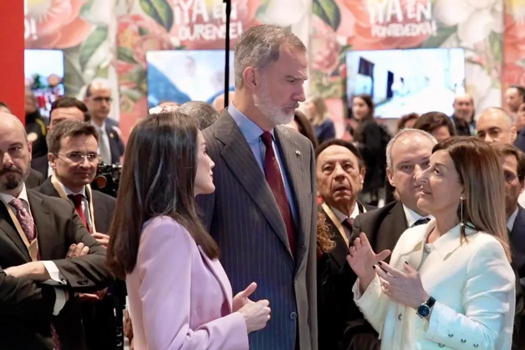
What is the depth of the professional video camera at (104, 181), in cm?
521.1
